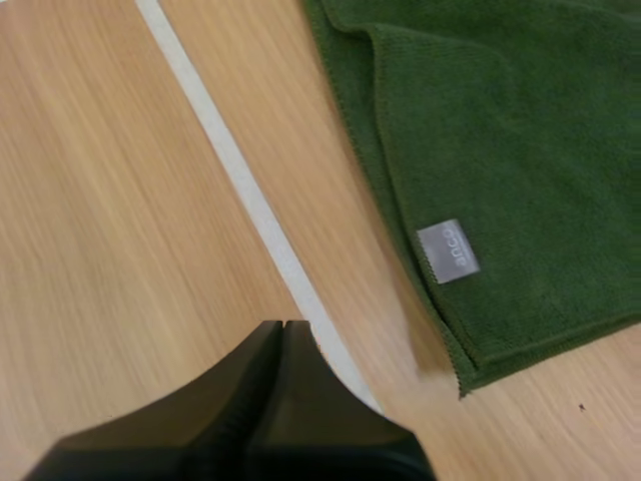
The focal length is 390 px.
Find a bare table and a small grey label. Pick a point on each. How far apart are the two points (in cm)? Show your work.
Bare table: at (99, 200), depth ≈ 20.9 cm
Small grey label: at (448, 252), depth ≈ 21.4 cm
Gap across the image ≈ 19.2 cm
Depth gap = 21.4 - 20.9 = 0.5 cm
Straight-line distance = √(gap across the image² + depth gap²) = √(19.2² + 0.5²) = 19.2 cm
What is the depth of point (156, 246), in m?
0.208
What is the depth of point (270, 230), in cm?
21.6
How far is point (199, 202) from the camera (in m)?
0.214
